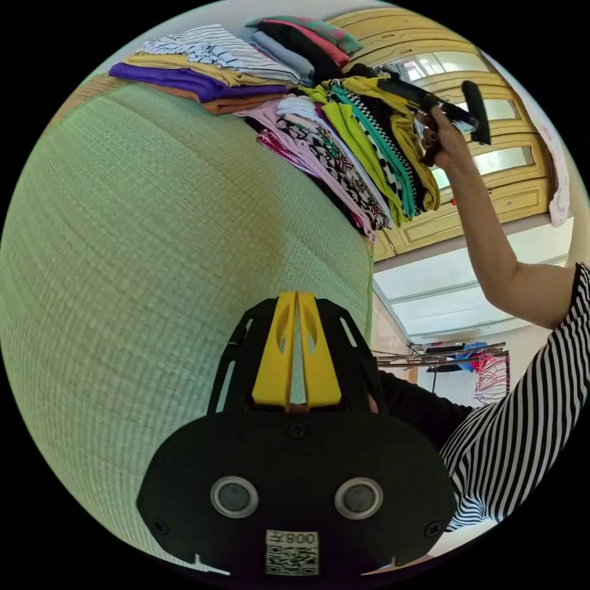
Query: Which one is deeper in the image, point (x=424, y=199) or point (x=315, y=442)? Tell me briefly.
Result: point (x=424, y=199)
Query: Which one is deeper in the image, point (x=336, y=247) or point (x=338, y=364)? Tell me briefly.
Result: point (x=336, y=247)
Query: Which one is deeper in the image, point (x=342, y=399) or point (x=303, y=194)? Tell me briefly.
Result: point (x=303, y=194)
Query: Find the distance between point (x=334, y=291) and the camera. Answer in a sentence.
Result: Point (x=334, y=291) sits about 28.3 cm away.
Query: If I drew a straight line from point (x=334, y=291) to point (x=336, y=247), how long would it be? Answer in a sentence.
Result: That's roughly 8.5 cm.
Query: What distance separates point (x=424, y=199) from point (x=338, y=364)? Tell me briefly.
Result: Best guess: 39.1 cm.
